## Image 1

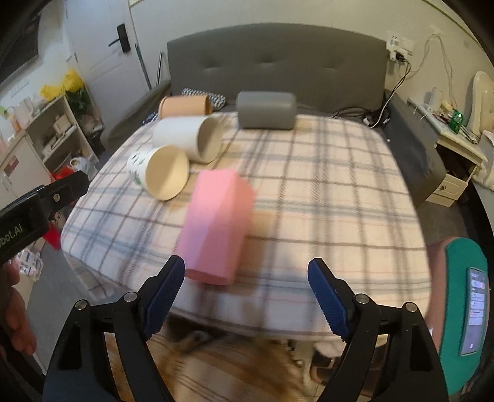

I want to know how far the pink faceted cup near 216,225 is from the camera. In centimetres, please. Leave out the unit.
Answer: 15.2
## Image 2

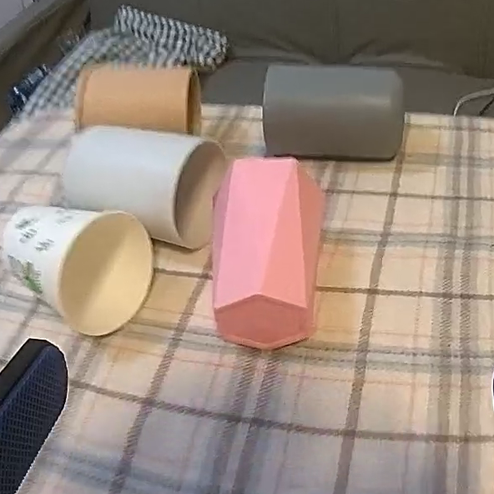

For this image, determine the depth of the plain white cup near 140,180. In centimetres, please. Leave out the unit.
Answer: 30.2
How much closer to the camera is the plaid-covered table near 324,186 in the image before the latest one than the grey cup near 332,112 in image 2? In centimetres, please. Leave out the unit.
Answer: 12.8
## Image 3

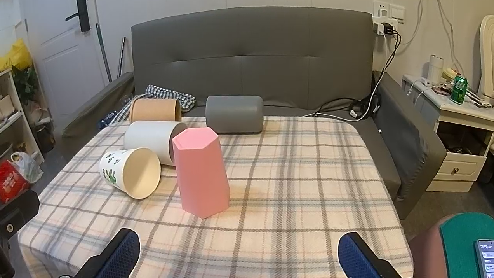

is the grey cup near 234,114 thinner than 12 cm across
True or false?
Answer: true
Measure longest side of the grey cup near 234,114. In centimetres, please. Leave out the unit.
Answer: 10.4
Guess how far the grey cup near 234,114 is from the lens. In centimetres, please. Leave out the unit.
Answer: 41.9
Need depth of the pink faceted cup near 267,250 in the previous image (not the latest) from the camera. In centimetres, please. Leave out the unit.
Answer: 25.6
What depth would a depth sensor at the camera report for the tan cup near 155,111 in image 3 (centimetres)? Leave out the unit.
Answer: 41.5
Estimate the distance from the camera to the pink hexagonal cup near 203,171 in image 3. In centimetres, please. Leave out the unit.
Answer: 26.0
